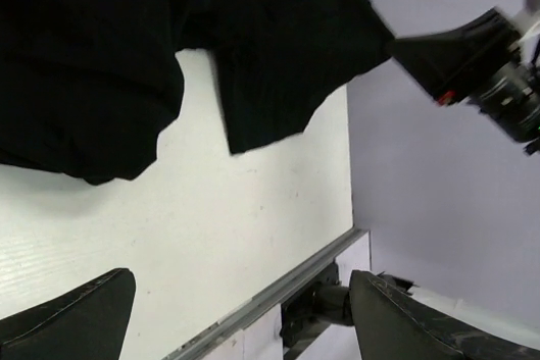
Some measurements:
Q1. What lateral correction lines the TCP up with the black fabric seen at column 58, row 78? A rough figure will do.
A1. 121 mm to the left.

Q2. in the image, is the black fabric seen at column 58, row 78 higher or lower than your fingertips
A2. Higher.

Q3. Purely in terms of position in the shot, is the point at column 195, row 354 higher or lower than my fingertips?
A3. Lower.

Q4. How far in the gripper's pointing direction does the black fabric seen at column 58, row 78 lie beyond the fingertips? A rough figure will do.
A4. 157 mm.

